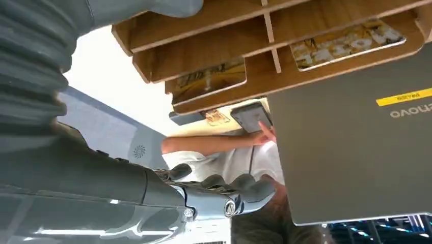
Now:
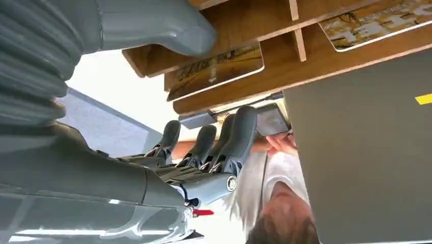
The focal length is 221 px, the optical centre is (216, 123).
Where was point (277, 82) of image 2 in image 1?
[258, 89]
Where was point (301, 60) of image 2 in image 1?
[277, 72]
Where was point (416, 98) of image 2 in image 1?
[377, 101]
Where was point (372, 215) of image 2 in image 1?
[337, 197]
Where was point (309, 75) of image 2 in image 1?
[283, 85]
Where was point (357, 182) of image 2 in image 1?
[326, 171]
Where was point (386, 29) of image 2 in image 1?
[332, 56]
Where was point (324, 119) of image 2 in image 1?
[301, 118]
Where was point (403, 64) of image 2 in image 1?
[368, 71]
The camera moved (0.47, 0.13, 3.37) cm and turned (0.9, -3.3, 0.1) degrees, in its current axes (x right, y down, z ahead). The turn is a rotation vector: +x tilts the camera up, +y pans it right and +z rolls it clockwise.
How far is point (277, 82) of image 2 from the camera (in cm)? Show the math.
In image 1: (258, 89)
Lens distortion: small
With the camera's turn undone = (258, 89) rotated by (-0.9, 3.3, -0.1) degrees = (271, 92)
Shift in y = 92 - 82 = 10 px
Pixels from centre = 92 - 123 = -31 px
Depth = (focal length * move down - pixels from centre * move ahead) / shift = (221 * 0.13 - (-31) * 3.37) / 10 = (28.73 - (-104.47)) / 10 = 133.2 / 10 = 13.3 cm
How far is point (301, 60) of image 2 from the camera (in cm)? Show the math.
In image 1: (277, 72)
Lens distortion: small
With the camera's turn undone = (277, 72) rotated by (-0.9, 3.3, -0.1) degrees = (291, 75)
Shift in y = 75 - 60 = 15 px
Pixels from centre = 75 - 123 = -48 px
Depth = (focal length * move down - pixels from centre * move ahead) / shift = (221 * 0.13 - (-48) * 3.37) / 15 = (28.73 - (-161.76)) / 15 = 190.49 / 15 = 12.7 cm
